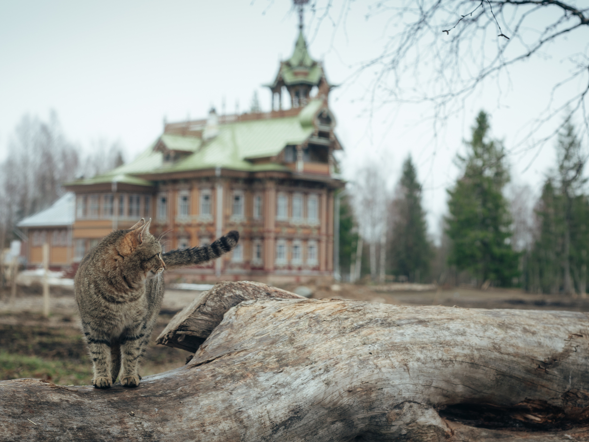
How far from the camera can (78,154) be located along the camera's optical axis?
6262 centimetres

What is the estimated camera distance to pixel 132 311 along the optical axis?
354 cm

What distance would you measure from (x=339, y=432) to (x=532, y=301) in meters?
28.7

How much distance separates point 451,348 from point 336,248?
31986 mm

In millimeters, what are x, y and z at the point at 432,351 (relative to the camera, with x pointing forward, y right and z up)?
(3471, 933, -879)

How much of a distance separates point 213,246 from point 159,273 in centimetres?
47

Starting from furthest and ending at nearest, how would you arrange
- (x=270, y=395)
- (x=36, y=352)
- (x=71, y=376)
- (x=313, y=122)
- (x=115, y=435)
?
(x=313, y=122) > (x=36, y=352) > (x=71, y=376) > (x=270, y=395) > (x=115, y=435)

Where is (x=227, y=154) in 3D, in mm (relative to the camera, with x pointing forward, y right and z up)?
(32671, -4333, 4305)

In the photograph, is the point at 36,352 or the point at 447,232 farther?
the point at 447,232

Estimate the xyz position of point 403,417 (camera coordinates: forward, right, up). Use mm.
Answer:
(3139, 669, -1199)

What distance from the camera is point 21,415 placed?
7.93 feet

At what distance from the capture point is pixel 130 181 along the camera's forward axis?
1268 inches

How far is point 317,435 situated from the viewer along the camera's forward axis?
3042mm

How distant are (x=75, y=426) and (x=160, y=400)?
48cm

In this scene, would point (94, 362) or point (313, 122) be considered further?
point (313, 122)

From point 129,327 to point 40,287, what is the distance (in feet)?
77.7

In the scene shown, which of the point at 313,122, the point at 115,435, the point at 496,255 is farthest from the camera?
the point at 496,255

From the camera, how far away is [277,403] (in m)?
3.00

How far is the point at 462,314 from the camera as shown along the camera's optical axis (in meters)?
3.83

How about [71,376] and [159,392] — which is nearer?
[159,392]

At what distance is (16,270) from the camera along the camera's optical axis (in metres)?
21.1

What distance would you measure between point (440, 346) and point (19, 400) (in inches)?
101

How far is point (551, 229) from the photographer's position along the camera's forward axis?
4097cm
